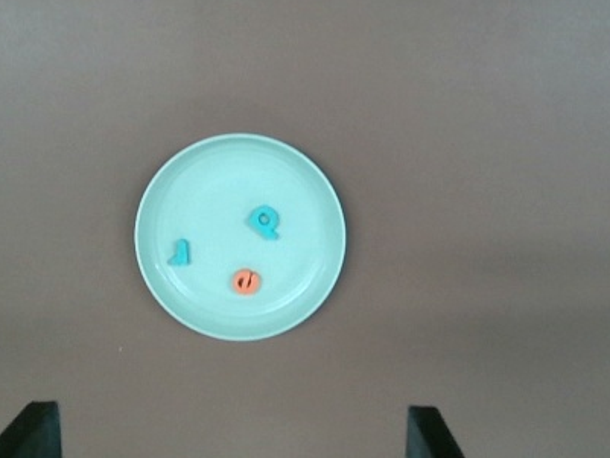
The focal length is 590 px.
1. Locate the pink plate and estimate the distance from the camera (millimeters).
no pink plate visible
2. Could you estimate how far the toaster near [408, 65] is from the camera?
not in frame
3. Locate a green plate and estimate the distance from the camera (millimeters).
[305, 177], 556 millimeters
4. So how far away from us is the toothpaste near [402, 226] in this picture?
not in view
